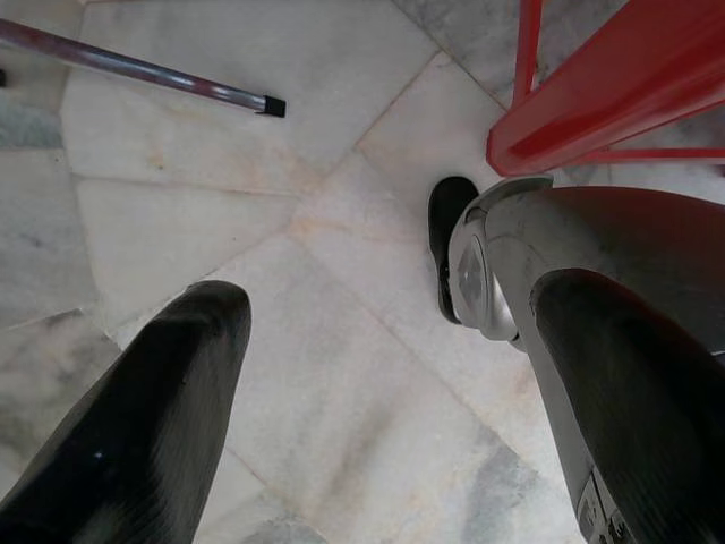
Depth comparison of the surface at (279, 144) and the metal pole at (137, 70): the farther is the surface at (279, 144).
